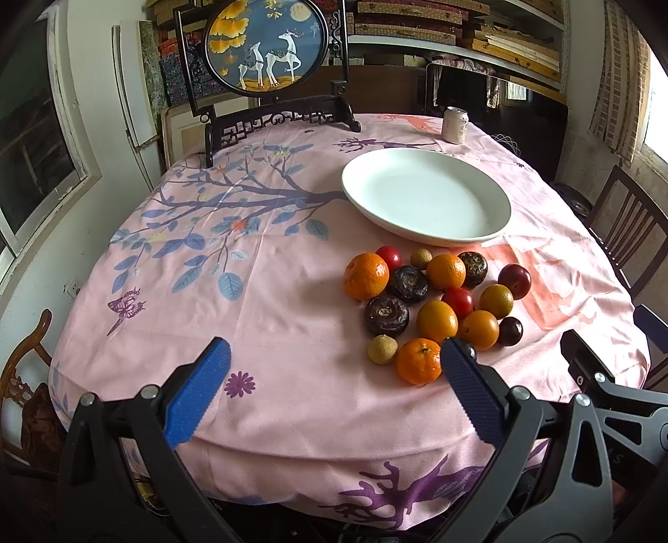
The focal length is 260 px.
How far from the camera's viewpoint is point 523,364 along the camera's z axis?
172 mm

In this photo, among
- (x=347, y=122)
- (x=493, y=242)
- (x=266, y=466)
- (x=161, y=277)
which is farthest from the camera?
(x=347, y=122)

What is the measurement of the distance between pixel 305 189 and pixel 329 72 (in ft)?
3.474

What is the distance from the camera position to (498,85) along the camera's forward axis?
5.738ft

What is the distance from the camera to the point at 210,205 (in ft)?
1.260

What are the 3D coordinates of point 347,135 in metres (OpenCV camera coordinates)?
(0.034, -0.312, 0.562)

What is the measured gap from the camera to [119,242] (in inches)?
12.80

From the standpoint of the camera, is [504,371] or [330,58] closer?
[504,371]

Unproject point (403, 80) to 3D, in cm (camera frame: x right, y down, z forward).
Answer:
(34.8, -92.0, 100.4)

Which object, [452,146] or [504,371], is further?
[452,146]

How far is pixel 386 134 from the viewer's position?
0.570m

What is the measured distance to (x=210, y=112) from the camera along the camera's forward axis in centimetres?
47.7

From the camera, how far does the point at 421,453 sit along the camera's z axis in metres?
0.131

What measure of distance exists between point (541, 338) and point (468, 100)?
2.935 meters

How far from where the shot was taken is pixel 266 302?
24.8 centimetres

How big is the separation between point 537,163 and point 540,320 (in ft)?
4.874

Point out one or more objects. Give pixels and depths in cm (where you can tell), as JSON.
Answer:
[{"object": "large empty white plate", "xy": [426, 201], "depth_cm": 35.0}, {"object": "black stand", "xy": [267, 46]}]

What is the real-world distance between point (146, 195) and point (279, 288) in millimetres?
1461
